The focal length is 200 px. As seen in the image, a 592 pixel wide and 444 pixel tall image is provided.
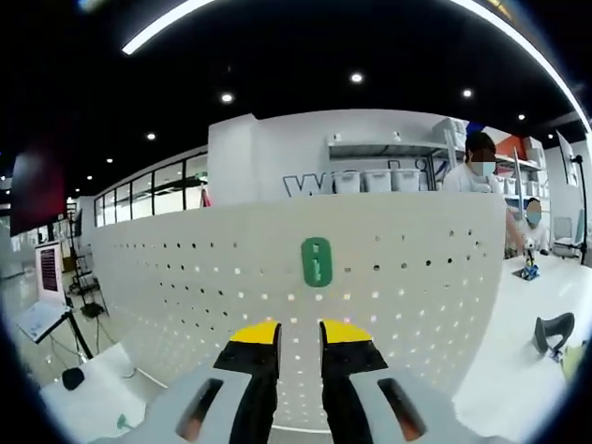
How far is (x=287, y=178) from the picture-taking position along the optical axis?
8.618ft

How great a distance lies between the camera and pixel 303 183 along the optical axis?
259.8 cm

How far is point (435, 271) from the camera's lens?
0.15m

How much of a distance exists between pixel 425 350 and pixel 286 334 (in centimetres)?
16.1

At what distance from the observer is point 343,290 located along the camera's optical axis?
16.5 cm

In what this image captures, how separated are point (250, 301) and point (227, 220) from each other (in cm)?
8.3

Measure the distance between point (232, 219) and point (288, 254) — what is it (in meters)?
0.06

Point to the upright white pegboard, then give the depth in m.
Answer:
(409,279), 0.153 m

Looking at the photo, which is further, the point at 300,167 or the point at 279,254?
the point at 300,167

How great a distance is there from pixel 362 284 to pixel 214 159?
9.308 ft

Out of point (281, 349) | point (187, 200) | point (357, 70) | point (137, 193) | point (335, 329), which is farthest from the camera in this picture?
point (137, 193)

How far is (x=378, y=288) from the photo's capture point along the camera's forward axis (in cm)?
15.9

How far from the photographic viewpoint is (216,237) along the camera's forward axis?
0.609ft

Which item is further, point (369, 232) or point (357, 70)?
point (357, 70)

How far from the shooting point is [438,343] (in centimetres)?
14.7

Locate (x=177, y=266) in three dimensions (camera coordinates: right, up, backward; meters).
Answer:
(-0.141, -0.051, -0.201)

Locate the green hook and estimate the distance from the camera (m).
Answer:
[316, 261], 0.168 m

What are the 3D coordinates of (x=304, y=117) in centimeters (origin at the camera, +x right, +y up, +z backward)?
(12.0, 149.4, -255.0)

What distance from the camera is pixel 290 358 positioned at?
181 mm
